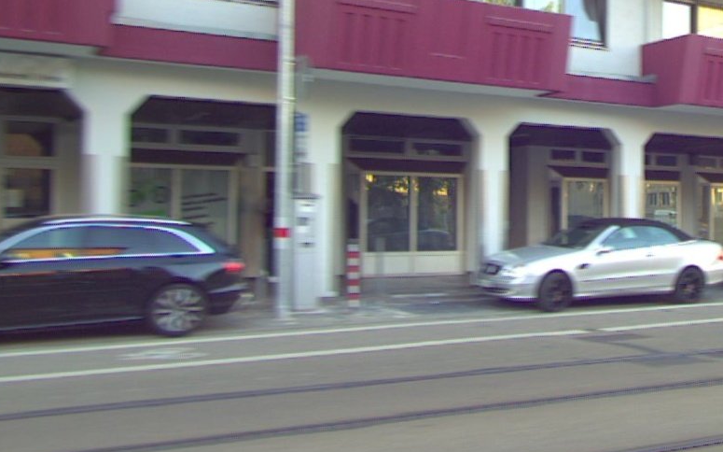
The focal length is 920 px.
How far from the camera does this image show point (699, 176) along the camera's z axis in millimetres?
23176

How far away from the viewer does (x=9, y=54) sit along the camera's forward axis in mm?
13642

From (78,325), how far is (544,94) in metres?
8.87

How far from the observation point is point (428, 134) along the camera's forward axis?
67.3 ft

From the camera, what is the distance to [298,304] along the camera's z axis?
1439 centimetres

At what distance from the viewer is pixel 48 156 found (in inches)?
700

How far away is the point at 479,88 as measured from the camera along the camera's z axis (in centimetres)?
1630

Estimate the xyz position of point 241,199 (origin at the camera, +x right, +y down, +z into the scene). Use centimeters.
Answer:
(-227, -52, 1902)

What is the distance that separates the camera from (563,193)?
21669 millimetres

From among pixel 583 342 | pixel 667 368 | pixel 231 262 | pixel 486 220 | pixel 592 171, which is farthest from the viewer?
pixel 592 171

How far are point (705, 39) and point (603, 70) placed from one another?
2.05 m

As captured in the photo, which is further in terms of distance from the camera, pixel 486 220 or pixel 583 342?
pixel 486 220

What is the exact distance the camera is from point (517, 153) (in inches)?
854

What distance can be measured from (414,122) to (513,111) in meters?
2.02

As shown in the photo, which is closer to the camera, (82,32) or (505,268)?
(82,32)

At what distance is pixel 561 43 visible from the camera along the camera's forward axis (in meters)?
15.5

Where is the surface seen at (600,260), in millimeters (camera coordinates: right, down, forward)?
(3866, 543, 14553)

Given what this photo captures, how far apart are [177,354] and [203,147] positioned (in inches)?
358

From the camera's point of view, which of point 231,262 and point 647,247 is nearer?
point 231,262

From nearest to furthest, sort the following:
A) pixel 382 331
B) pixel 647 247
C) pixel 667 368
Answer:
1. pixel 667 368
2. pixel 382 331
3. pixel 647 247

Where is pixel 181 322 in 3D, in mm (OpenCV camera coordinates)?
(-2172, 1153, 12286)

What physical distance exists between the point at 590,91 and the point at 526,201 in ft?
16.5

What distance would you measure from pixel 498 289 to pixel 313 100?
4208mm
